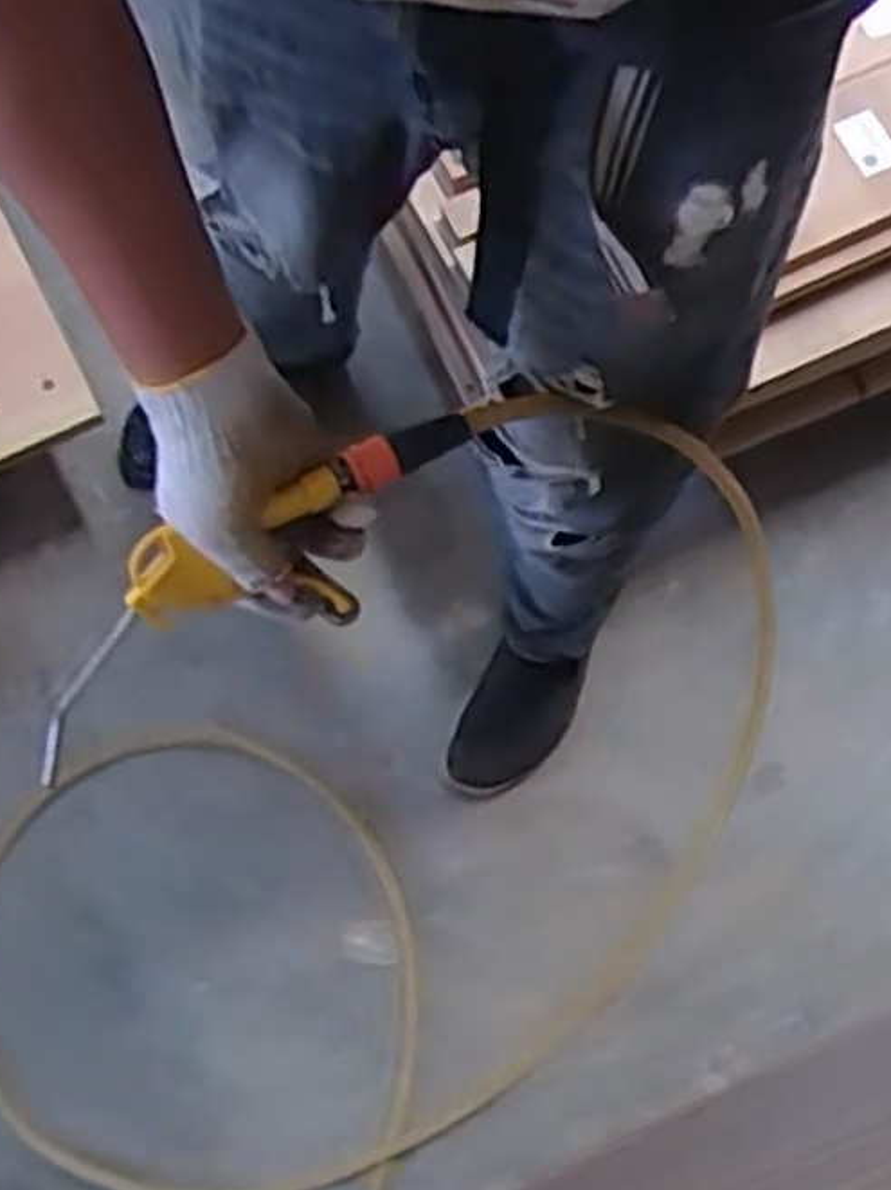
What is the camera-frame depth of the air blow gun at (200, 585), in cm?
67.1
